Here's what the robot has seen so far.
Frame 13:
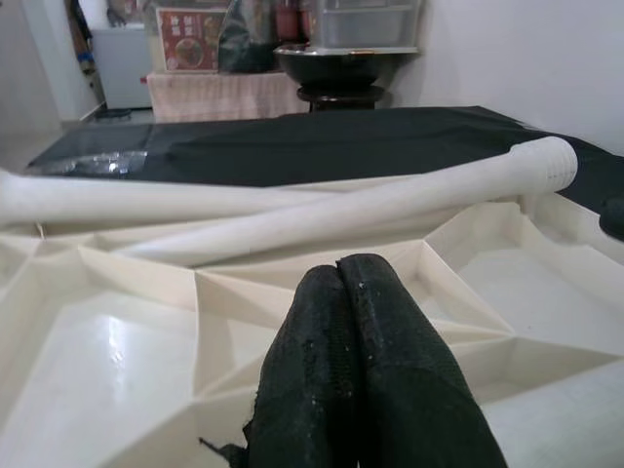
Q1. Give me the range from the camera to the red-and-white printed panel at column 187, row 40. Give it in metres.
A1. About 1.277 metres

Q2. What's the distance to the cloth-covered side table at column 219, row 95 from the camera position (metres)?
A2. About 1.354 metres

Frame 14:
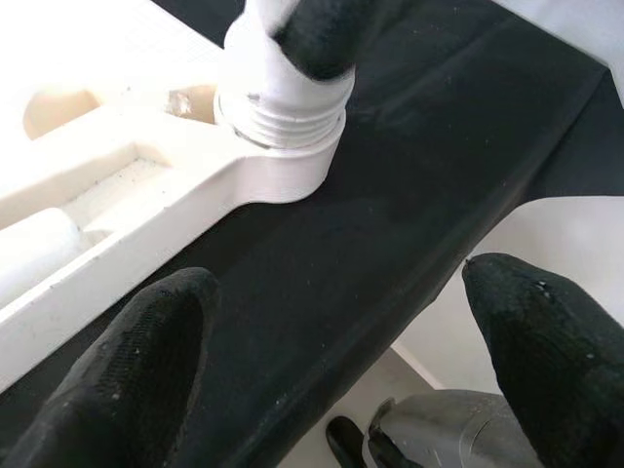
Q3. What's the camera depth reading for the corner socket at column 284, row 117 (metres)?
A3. About 0.199 metres

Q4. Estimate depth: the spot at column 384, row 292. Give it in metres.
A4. About 0.245 metres

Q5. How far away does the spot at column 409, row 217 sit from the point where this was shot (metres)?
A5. About 0.276 metres

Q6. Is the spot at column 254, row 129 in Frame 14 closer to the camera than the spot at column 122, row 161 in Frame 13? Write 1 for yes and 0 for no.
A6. 1

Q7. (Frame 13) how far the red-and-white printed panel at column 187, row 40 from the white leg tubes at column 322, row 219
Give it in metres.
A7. About 1.228 metres

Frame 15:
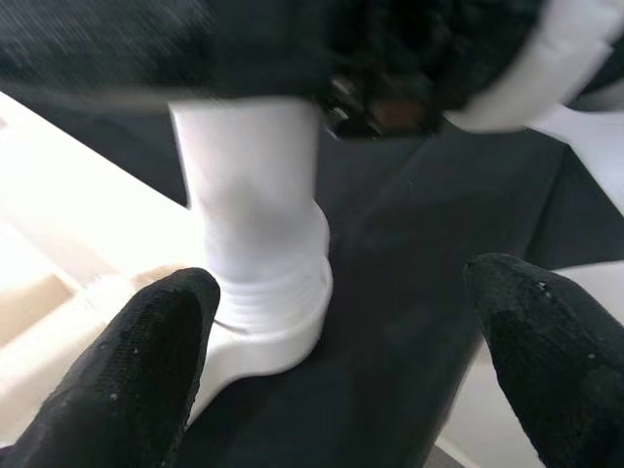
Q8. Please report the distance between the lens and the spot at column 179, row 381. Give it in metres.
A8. About 0.077 metres

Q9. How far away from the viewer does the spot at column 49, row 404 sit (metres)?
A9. About 0.060 metres

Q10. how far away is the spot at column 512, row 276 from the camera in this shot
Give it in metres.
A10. About 0.086 metres

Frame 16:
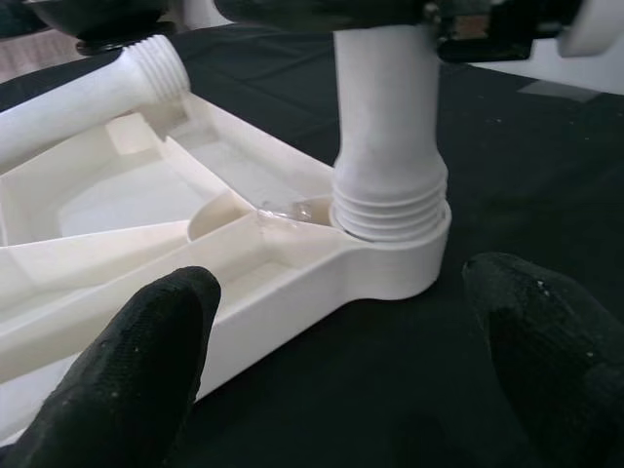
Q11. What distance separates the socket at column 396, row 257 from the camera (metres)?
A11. About 0.183 metres

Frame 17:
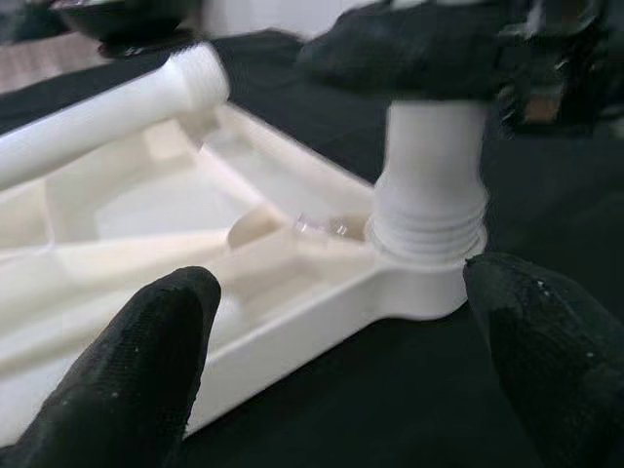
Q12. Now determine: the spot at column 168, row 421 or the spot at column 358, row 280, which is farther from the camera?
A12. The spot at column 358, row 280

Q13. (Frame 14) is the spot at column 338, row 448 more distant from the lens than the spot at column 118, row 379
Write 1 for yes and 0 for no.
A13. 1

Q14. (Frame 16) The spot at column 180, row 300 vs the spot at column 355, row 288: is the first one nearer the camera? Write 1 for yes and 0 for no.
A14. 1

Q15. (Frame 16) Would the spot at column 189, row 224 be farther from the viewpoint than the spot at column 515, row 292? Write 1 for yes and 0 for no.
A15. 1

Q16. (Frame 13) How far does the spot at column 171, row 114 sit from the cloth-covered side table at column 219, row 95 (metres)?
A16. About 0.179 metres

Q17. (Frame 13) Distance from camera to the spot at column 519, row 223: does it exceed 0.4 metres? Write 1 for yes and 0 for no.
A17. 0

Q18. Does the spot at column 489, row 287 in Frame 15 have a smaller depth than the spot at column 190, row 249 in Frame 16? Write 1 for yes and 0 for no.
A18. 1

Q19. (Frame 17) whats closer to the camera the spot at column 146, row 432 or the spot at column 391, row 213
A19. The spot at column 146, row 432

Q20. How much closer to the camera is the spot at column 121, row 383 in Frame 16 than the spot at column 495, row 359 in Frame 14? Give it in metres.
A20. 0.025 metres

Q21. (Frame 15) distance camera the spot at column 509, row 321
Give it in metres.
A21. About 0.081 metres

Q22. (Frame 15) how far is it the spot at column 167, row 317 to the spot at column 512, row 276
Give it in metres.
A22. About 0.072 metres

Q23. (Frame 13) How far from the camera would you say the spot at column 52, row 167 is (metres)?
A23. About 0.512 metres

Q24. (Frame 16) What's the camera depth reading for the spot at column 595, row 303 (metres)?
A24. About 0.069 metres

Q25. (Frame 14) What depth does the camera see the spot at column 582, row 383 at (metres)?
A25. About 0.063 metres

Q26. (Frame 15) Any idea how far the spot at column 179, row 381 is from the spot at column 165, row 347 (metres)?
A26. About 0.008 metres

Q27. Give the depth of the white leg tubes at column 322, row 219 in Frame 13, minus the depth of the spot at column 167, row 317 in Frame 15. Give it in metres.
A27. 0.225 metres

